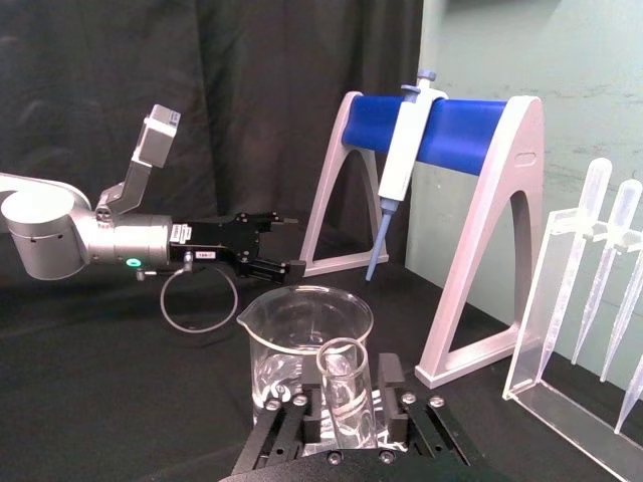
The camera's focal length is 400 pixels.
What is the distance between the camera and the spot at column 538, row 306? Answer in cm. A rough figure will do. 34
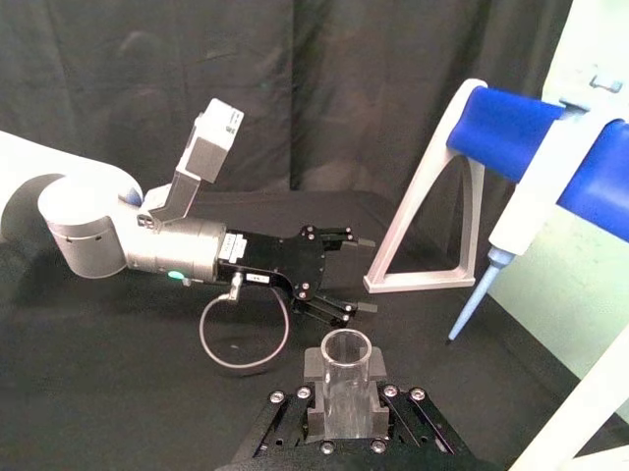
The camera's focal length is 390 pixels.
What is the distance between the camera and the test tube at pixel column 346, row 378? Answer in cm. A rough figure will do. 14
